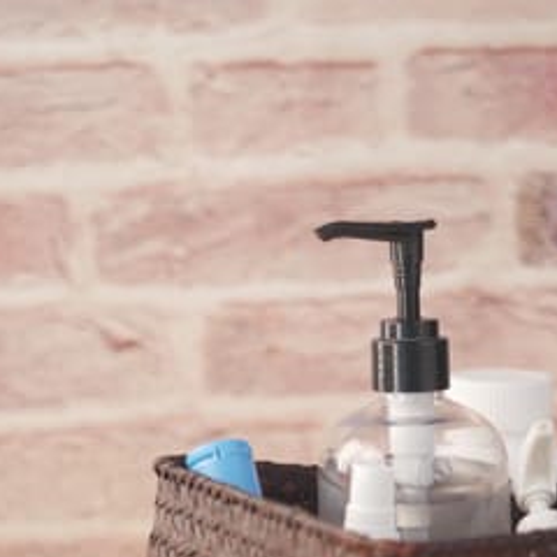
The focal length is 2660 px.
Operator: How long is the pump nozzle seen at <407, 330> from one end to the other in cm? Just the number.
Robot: 6.1
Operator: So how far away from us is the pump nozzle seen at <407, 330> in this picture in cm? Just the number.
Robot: 94.4
